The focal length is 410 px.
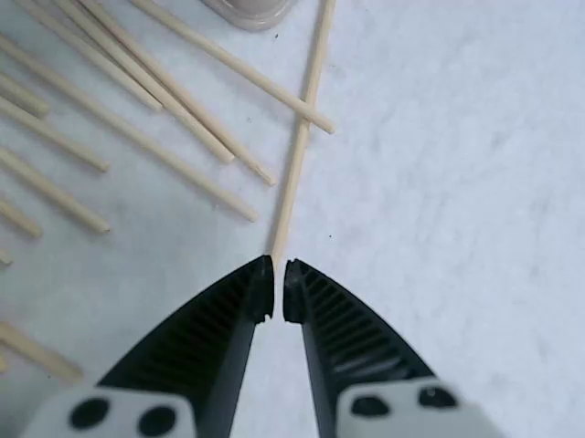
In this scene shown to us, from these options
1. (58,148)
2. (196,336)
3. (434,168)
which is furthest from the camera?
(434,168)

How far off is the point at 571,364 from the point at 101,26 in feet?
0.889

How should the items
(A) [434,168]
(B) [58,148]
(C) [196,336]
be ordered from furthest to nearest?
(A) [434,168]
(B) [58,148]
(C) [196,336]

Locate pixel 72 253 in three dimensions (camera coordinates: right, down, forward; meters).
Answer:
(-0.093, 0.014, 0.169)

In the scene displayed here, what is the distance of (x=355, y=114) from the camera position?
20.2 cm

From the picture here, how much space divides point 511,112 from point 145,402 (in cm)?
21.8

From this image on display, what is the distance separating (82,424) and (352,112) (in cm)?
17.0

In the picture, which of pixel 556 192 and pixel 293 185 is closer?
pixel 293 185

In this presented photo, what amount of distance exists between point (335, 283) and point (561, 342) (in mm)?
145

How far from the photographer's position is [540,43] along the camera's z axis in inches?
9.00

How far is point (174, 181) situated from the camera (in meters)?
0.181

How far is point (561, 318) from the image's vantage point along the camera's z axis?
201 millimetres

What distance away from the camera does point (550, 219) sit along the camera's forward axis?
0.210 meters

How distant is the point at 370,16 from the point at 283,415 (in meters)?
0.195

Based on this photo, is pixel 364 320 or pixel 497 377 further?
pixel 497 377

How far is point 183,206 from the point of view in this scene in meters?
0.180

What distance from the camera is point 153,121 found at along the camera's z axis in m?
0.184

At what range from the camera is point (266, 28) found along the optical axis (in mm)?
201

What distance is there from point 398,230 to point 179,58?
13.0cm

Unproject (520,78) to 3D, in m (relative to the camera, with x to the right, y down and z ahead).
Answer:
(0.118, -0.076, 0.222)

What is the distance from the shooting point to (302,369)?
0.176 m

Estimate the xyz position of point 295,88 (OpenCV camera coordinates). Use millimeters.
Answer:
(-2, -64, 199)

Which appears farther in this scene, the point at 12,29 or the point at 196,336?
the point at 12,29
